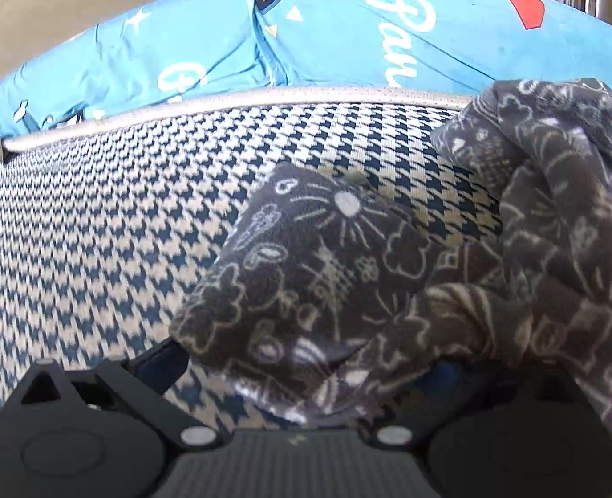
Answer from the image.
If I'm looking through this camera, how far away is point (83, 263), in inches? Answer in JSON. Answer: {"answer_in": 9.1}
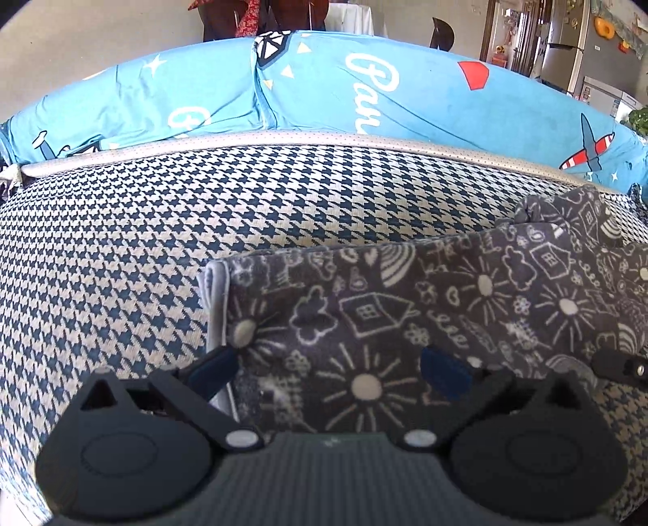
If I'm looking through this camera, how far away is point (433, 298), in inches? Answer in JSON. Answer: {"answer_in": 8.1}
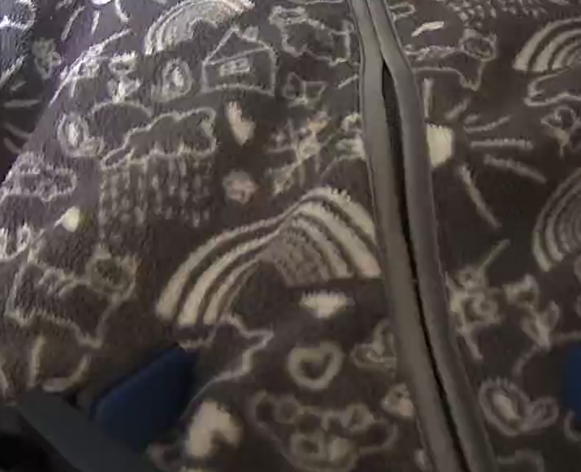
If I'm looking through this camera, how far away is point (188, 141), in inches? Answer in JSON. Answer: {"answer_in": 7.2}
